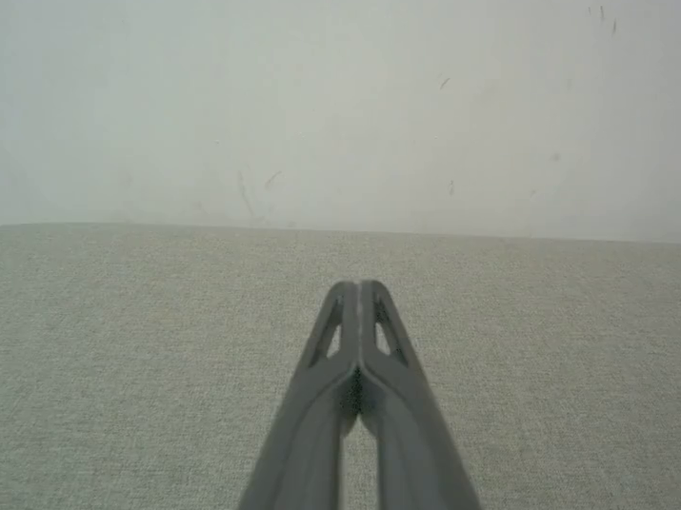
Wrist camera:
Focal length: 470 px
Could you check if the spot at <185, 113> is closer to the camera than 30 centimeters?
no
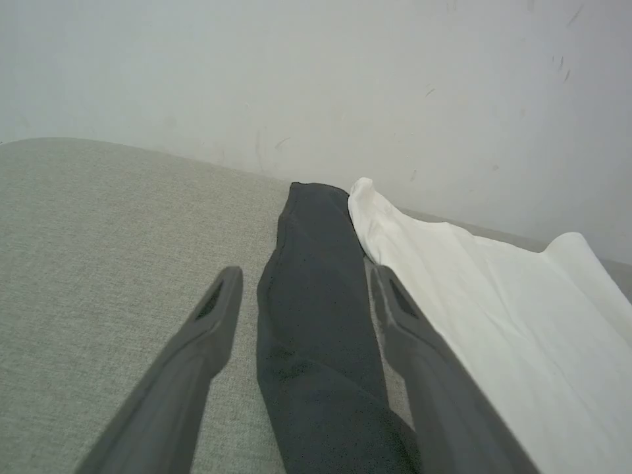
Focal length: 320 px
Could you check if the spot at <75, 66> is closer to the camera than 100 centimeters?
yes
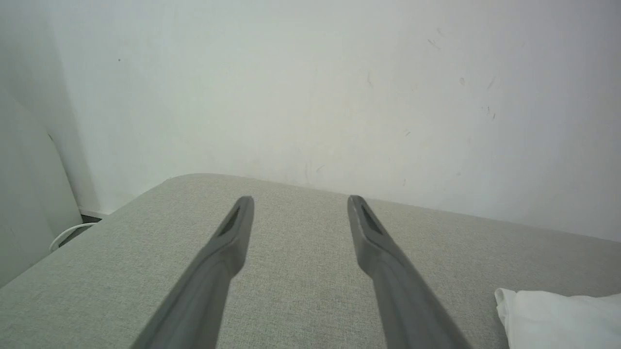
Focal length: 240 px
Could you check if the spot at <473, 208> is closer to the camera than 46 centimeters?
no
